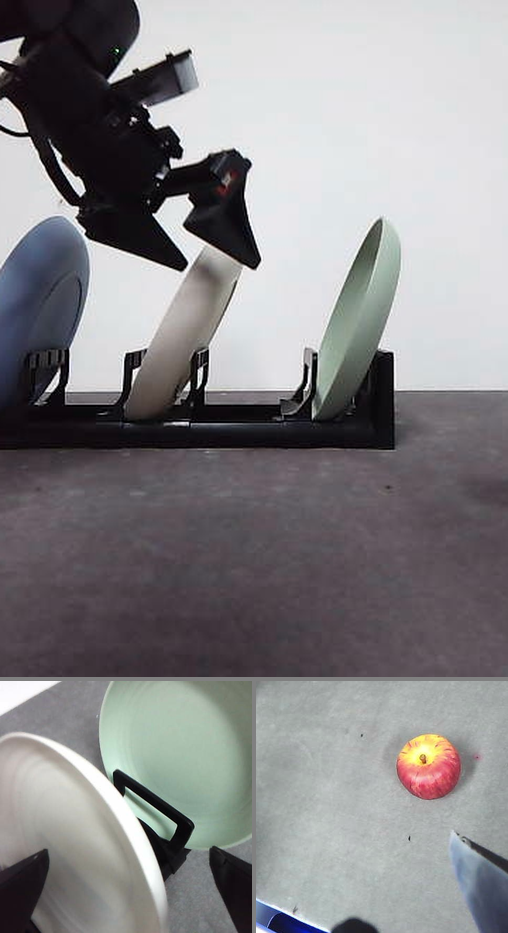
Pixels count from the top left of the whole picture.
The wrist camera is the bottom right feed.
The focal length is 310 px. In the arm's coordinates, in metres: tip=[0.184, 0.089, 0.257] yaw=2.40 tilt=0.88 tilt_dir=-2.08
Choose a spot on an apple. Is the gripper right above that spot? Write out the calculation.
Apple: pixel (428, 766)
Where the gripper would land: (406, 901)
Offset right in the image ≈ 0.040 m
Offset up in the image ≈ 0.128 m
Image right, in the arm's axes = (cos(yaw), sin(yaw)) = (cos(2.40), sin(2.40)) = (-0.737, 0.675)
Image up, in the arm's axes = (-sin(yaw), cos(yaw)) = (-0.675, -0.737)
Move = offset right · image right + offset up · image up = 0.040 · (-0.737, 0.675) + 0.128 · (-0.675, -0.737) = (-0.116, -0.067) m
Goal = tip + move = (0.184, 0.089) + (-0.116, -0.067) = (0.068, 0.022) m
Distance to move = √((-0.116)² + (-0.067)²) = 0.134 m
Lined up (within 0.02 m)? 0.134 ≥ 0.02, so no
